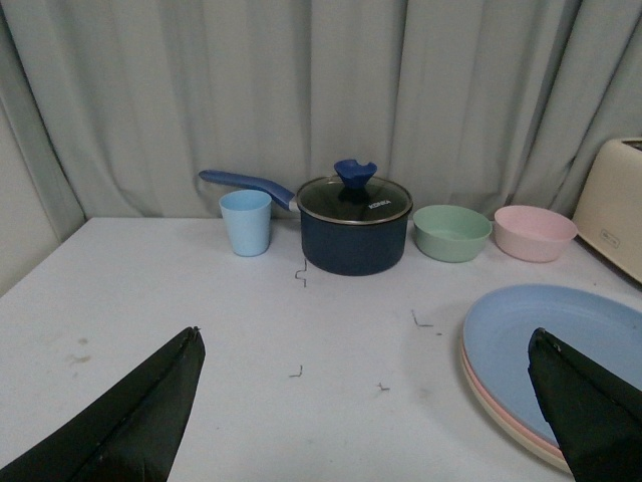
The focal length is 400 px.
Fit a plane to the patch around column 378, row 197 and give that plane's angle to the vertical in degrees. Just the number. 87
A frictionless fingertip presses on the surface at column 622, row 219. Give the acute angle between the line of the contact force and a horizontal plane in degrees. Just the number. 2
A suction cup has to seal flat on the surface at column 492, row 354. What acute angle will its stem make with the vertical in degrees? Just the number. 16
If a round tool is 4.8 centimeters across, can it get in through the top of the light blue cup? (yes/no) yes
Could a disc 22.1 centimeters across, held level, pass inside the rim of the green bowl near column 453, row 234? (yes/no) no
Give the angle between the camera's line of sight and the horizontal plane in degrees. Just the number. 30
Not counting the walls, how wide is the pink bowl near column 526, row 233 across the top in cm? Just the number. 10.4
